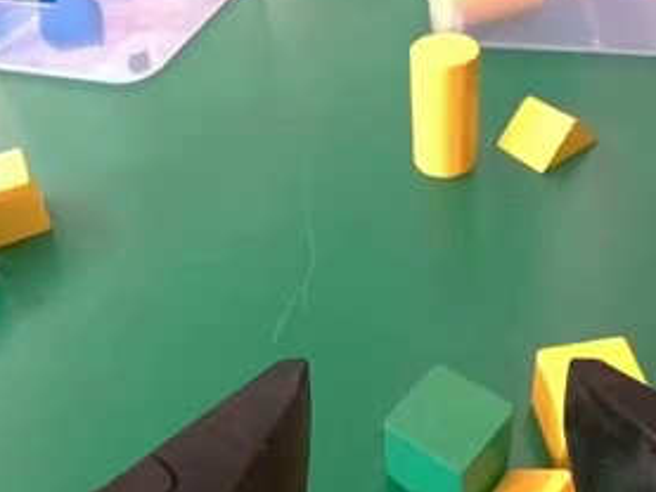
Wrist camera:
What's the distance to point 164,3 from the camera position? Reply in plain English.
Approximately 457 millimetres.
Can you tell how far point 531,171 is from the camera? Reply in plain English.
Depth: 363 millimetres.
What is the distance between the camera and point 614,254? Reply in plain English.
I'd estimate 317 millimetres.
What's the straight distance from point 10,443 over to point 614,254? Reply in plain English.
I'd say 247 millimetres.
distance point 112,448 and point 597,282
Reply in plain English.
~197 millimetres
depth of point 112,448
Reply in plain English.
The depth is 276 millimetres.
